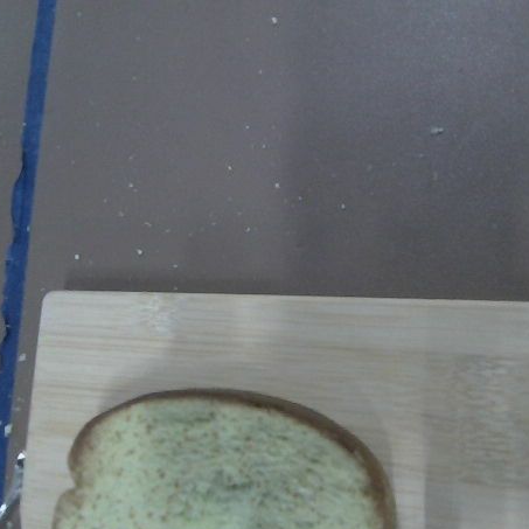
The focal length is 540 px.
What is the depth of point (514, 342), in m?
0.165
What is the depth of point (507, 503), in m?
0.159
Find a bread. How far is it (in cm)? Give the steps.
Pixel: (217, 479)
Opposite edges: (71, 475), (384, 475)
Size in pixels = 384 − 71 = 313 px
Actual size ≈ 10.0 cm
Depth = focal length × actual size / size in pixels = 540 × 10.0 / 313 = 17.3 cm
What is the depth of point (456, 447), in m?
0.164
